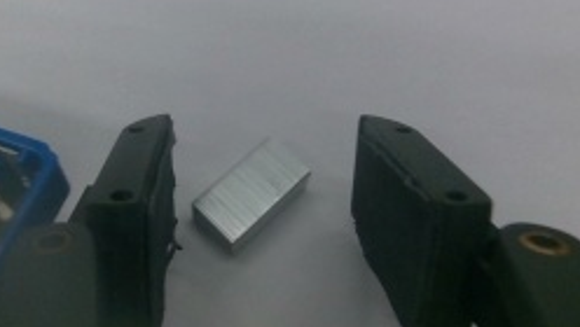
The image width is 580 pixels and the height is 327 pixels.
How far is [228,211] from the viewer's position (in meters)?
0.106

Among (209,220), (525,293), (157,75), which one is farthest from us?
(157,75)

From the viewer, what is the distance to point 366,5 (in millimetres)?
149

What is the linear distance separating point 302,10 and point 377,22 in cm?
2.1

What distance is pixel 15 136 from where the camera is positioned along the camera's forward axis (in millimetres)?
75

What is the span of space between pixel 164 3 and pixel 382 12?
6.3 cm

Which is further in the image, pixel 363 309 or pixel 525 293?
pixel 363 309

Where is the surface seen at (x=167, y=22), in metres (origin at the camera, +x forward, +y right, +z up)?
(0.137, -0.034, 0.040)

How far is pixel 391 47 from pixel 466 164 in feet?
0.124

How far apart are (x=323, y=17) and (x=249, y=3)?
0.072ft

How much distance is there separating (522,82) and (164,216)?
105mm

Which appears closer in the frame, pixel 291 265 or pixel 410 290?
pixel 410 290

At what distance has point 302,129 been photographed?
12.6 cm

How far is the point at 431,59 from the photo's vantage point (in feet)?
0.465

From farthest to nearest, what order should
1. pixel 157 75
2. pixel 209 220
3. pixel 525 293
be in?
pixel 157 75 → pixel 209 220 → pixel 525 293

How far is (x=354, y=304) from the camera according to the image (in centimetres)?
10.7

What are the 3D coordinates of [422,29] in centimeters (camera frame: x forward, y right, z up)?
(14.7, 3.7, 3.8)

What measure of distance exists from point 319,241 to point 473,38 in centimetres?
7.7

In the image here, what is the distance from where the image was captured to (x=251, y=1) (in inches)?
5.70

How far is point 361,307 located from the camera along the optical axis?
0.107m

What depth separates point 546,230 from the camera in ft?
0.244

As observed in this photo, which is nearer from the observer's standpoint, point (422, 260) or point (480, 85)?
point (422, 260)

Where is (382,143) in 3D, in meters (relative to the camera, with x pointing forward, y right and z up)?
(0.088, 0.015, 0.004)
